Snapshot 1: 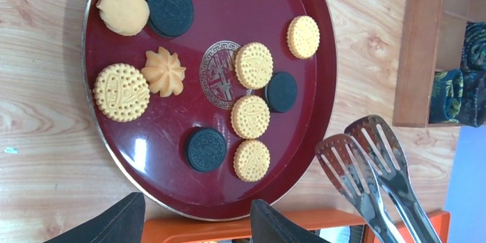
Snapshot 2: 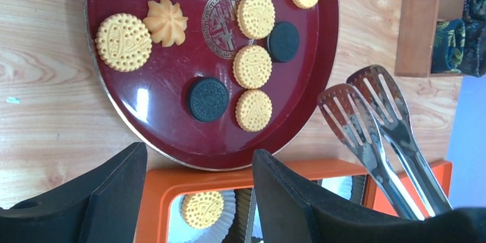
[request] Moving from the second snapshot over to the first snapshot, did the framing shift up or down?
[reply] up
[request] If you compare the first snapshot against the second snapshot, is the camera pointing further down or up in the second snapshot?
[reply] down
